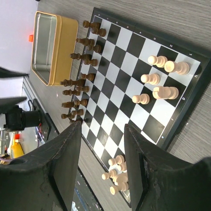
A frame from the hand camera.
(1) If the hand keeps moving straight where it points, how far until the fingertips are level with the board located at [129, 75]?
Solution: Approximately 6.4 in.
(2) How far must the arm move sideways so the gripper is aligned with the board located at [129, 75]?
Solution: Roughly 1.7 in to the right.
